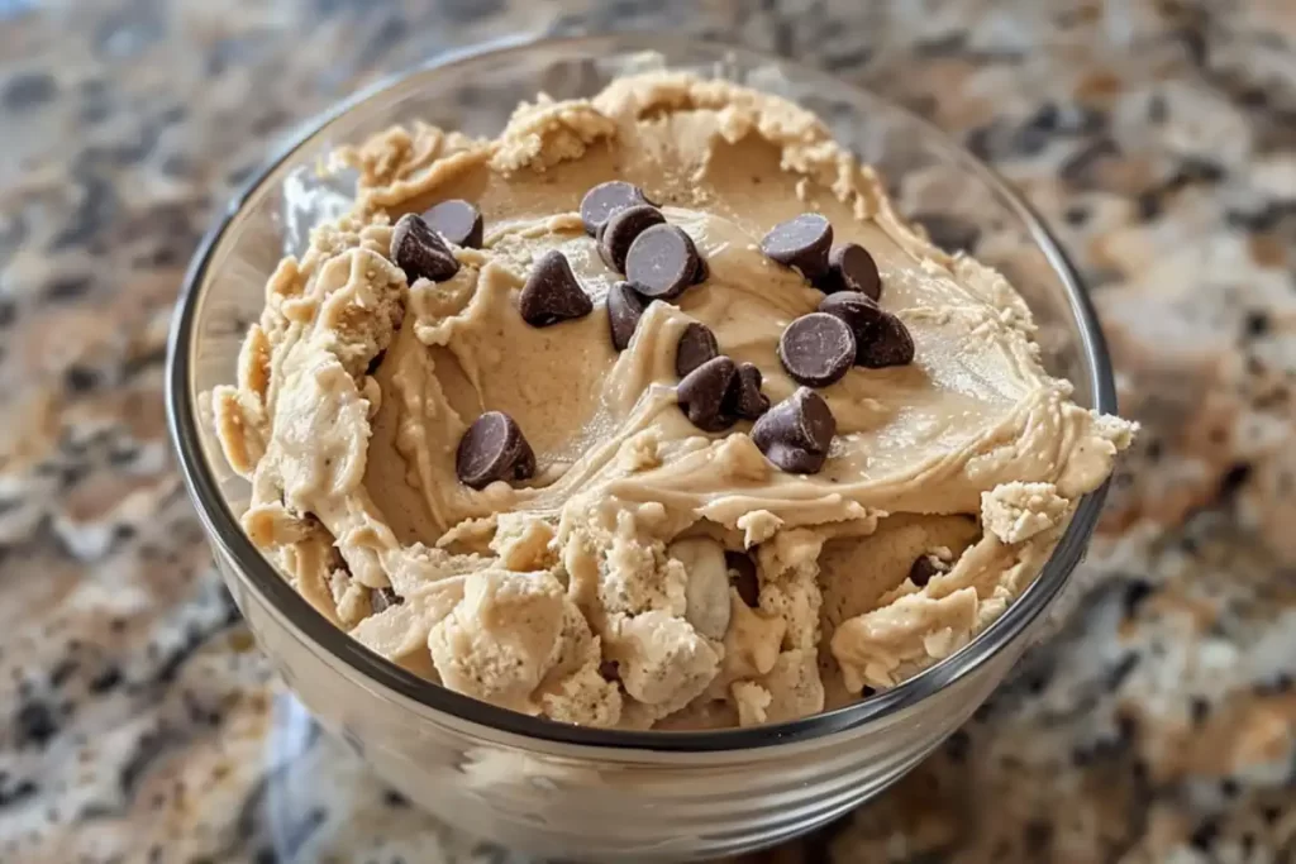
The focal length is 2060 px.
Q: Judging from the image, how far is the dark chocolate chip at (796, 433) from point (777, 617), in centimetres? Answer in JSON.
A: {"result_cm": 2.2}
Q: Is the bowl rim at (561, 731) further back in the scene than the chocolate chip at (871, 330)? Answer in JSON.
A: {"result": false}
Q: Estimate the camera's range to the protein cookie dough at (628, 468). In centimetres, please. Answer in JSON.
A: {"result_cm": 23.9}
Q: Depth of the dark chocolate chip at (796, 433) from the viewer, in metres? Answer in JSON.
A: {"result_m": 0.239}
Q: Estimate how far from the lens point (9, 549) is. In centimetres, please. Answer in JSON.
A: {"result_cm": 30.1}
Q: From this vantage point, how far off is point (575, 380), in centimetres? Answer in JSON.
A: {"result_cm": 25.5}
